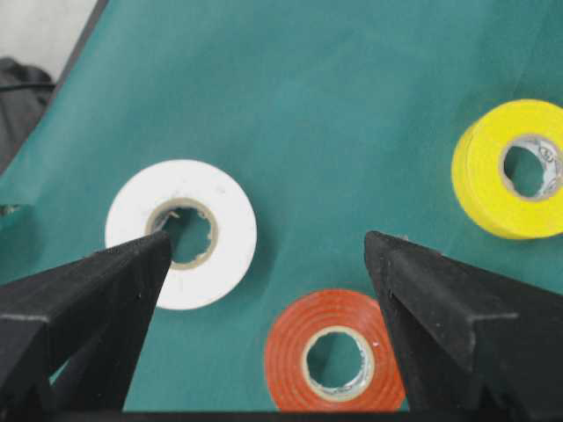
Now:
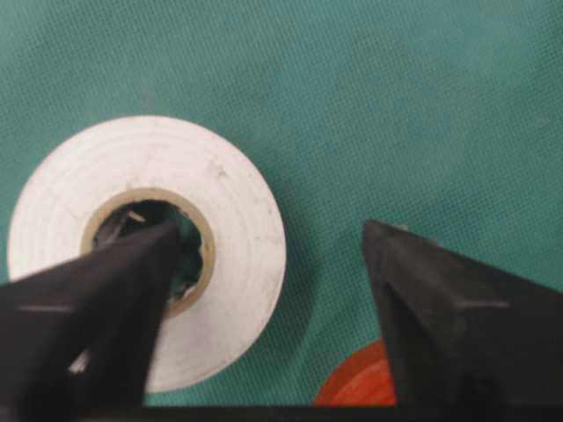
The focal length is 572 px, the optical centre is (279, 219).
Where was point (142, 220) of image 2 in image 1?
[178, 217]
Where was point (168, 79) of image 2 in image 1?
[195, 139]
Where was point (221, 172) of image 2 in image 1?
[223, 191]
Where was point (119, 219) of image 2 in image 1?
[164, 216]
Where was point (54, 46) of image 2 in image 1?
[133, 118]
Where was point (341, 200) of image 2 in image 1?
[290, 211]
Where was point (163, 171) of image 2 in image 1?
[191, 189]
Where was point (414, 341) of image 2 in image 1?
on the gripper
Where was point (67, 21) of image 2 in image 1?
[141, 104]
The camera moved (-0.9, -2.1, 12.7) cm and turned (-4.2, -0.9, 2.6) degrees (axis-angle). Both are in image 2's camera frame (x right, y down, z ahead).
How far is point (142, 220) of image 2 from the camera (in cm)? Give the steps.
In image 1: (178, 217)
Lens distortion: small
Corrected for the turn = (178, 217) rotated by (4.2, 0.9, -2.6) degrees = (186, 179)
Parallax in x = 186 - 142 = 44 px
Pixels from centre = 186 - 279 = -93 px
Depth = (focal length * move right - pixels from centre * move ahead) / parallax = (572 * (-0.9) - (-93) * 12.7) / 44 = (-514.8 - (-1181.1)) / 44 = 666.3 / 44 = 15.1 cm
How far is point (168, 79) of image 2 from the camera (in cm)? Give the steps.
In image 1: (195, 139)
Lens distortion: small
Corrected for the turn = (195, 139) rotated by (4.2, 0.9, -2.6) degrees = (199, 100)
Parallax in x = 199 - 168 = 31 px
Pixels from centre = 199 - 279 = -80 px
Depth = (focal length * move right - pixels from centre * move ahead) / parallax = (572 * (-0.9) - (-80) * 12.7) / 31 = (-514.8 - (-1016)) / 31 = 501.2 / 31 = 16.2 cm
